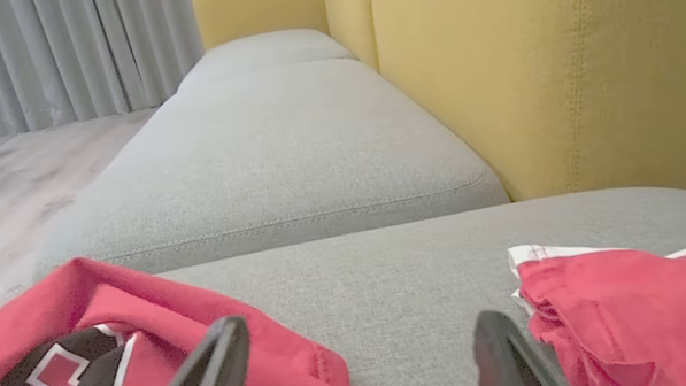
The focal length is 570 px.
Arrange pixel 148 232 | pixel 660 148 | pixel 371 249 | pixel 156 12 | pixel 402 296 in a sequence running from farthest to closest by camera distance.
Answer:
pixel 156 12 > pixel 148 232 > pixel 660 148 > pixel 371 249 > pixel 402 296

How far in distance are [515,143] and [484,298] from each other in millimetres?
388

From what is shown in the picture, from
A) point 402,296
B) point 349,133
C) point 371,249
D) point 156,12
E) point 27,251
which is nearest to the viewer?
point 402,296

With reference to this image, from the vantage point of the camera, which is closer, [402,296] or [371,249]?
[402,296]

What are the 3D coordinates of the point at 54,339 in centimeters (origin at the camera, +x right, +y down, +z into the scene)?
(-12.4, 6.3, 23.7)

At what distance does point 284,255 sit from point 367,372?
0.173m

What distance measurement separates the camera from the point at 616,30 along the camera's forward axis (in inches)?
21.25

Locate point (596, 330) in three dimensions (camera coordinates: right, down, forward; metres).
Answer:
(0.098, 0.053, 0.211)

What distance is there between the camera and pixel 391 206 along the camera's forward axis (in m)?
0.627

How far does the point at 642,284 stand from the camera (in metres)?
0.246

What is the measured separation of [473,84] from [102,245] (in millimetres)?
510

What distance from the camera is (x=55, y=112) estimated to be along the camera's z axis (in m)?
3.572

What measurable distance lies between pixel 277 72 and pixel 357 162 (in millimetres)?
789

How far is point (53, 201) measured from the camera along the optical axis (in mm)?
2040

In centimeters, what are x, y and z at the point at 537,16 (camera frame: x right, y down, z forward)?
(19.3, -17.2, 59.1)

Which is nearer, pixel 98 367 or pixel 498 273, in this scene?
pixel 98 367

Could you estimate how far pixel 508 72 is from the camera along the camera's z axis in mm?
665

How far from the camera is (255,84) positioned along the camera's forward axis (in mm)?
1279

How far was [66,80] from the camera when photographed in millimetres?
3517

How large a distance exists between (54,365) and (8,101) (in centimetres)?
383.6

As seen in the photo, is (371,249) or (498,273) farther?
(371,249)

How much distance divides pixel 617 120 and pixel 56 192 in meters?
2.068

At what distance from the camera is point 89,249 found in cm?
61.7
